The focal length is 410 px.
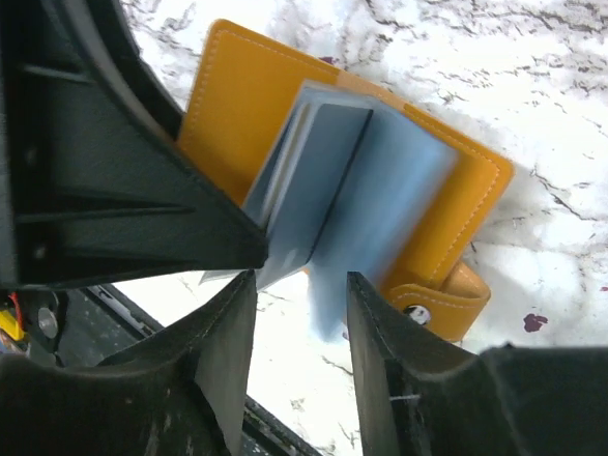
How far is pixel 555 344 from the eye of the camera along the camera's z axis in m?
0.167

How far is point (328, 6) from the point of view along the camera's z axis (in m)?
0.194

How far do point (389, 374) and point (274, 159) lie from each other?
0.103 meters

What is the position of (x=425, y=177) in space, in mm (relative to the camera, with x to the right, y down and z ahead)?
(42, -17, 138)

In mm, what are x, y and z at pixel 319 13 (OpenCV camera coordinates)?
(8, -105, 197)

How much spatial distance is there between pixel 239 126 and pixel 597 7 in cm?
13.7

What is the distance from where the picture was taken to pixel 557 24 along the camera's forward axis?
0.147 meters

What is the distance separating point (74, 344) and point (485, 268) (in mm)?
370

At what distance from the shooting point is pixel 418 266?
15.8 cm

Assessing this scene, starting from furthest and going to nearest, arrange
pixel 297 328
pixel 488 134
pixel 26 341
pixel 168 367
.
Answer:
pixel 26 341 → pixel 297 328 → pixel 488 134 → pixel 168 367

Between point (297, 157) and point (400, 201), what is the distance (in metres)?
0.040

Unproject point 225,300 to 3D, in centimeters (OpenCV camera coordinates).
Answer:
(-2.2, 2.0, 11.4)

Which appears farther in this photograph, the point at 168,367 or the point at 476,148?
the point at 476,148

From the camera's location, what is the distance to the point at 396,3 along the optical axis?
17.7 centimetres

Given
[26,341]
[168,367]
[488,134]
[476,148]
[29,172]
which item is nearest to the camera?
[168,367]

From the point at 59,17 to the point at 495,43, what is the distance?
5.94 inches

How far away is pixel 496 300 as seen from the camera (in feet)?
0.579

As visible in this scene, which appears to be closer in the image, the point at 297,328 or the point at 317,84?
the point at 317,84

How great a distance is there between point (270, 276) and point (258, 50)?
0.286 ft

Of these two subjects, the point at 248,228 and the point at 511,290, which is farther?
the point at 511,290

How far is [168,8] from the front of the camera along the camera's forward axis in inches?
9.76

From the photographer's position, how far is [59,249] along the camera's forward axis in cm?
12.9

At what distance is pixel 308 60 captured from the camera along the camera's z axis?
0.156 m
